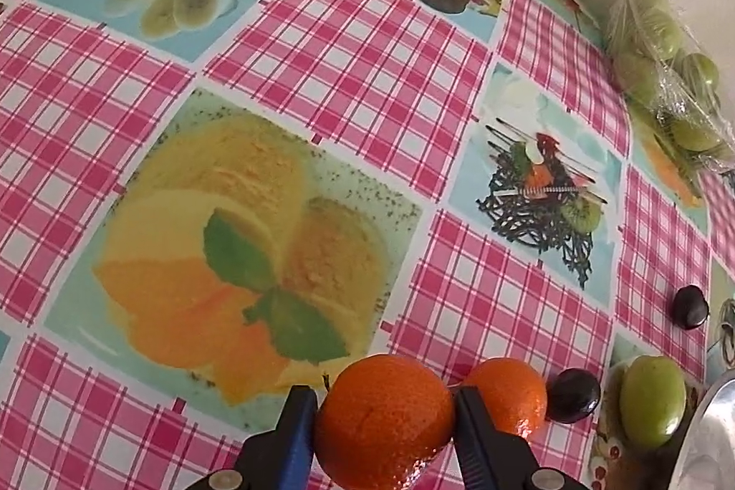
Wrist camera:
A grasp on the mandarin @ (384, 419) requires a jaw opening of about 3.2cm.
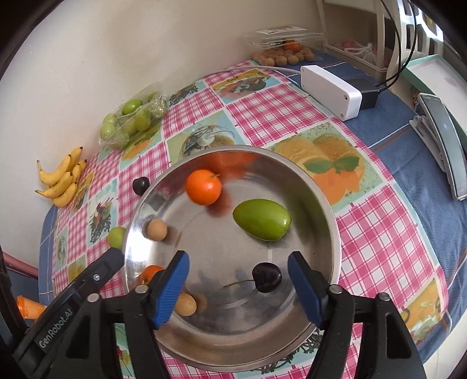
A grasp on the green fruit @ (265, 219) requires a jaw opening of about 3.5cm.
